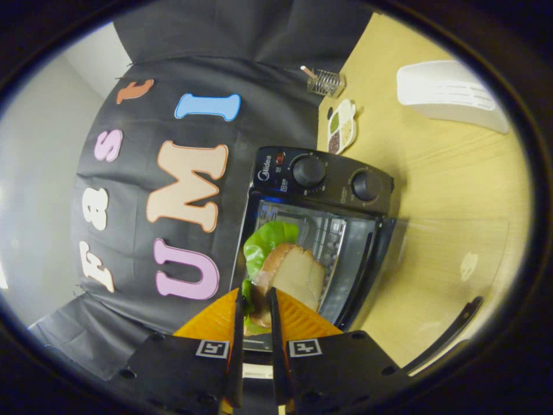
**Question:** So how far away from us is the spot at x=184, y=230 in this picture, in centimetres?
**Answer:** 65.9 cm.

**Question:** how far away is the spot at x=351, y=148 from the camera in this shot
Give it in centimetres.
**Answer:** 40.3 cm.

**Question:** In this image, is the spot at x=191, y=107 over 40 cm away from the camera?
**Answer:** Yes.

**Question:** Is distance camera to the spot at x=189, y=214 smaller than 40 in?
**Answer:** Yes.

